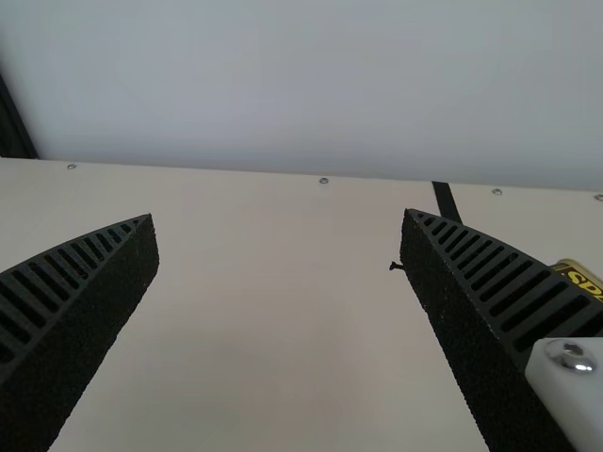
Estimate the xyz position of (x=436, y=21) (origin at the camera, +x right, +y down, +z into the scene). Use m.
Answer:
(0.176, -0.267, 0.479)

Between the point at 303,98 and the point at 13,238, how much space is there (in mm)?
440

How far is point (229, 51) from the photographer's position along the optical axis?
0.545 meters

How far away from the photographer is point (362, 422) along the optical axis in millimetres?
273

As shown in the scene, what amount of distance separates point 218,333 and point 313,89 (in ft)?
1.277

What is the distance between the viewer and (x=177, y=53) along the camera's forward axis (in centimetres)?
55.8

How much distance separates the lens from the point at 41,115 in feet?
2.166

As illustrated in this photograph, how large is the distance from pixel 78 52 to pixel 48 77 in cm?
8.4

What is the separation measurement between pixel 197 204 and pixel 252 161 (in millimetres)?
155

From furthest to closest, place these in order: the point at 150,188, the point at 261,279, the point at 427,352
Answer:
the point at 150,188 → the point at 261,279 → the point at 427,352

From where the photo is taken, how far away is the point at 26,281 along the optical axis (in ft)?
0.266

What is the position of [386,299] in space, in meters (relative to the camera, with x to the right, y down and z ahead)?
(0.084, 0.074, 0.370)

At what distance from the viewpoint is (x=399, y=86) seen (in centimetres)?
53.9

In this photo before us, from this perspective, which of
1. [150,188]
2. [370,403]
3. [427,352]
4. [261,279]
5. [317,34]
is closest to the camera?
[370,403]

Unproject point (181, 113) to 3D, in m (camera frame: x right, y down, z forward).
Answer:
(-0.203, -0.188, 0.618)

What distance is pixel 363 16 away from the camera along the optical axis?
0.486m

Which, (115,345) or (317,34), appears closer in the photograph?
(115,345)

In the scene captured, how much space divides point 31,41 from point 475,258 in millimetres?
741

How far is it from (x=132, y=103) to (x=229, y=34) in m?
0.214

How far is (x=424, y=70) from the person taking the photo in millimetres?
522

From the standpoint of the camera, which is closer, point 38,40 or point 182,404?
point 182,404

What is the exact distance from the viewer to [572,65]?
1.609ft

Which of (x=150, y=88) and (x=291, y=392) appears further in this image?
(x=150, y=88)
